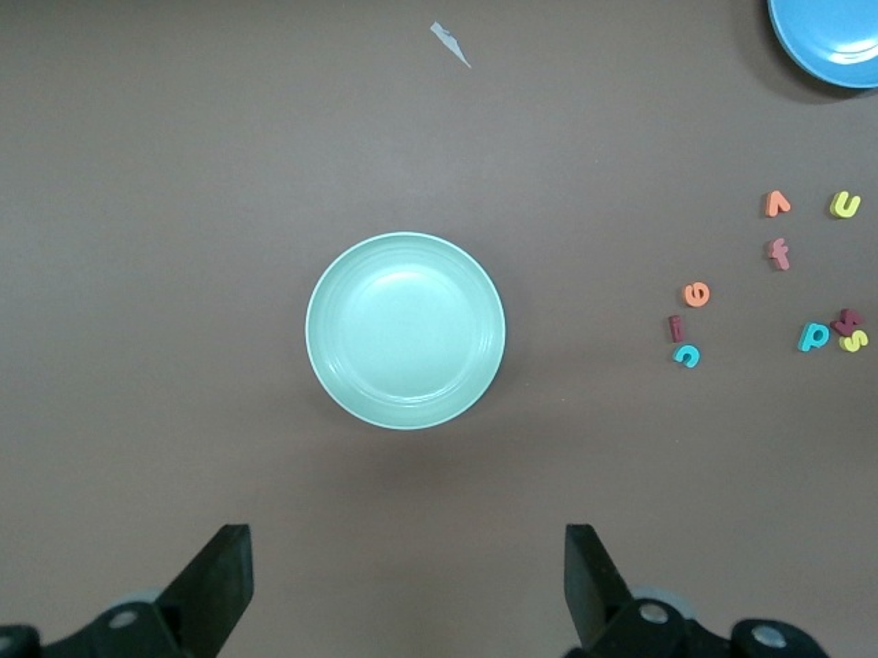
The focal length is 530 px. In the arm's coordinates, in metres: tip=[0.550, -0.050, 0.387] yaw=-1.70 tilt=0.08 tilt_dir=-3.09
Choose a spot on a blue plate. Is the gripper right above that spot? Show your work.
Blue plate: pixel (404, 322)
Going straight down, the gripper lands at: (427, 333)
Offset right in the picture: about -0.025 m
Offset up in the picture: about 0.012 m
Picture right, in the arm's axes = (cos(yaw), sin(yaw)) = (cos(-1.70), sin(-1.70)) = (-0.129, -0.992)
Picture up, in the arm's axes = (-sin(yaw), cos(yaw)) = (0.992, -0.129)
Move = offset right * picture right + offset up * picture up = -0.025 * (-0.129, -0.992) + 0.012 * (0.992, -0.129) = (0.015, 0.023) m
New position = tip + move = (0.550, -0.050) + (0.015, 0.023) = (0.565, -0.027) m
Distance to move = sqrt(0.015^2 + 0.023^2) = 0.027 m
Lined up (within 0.02 m)? 0.027 >= 0.02, so no
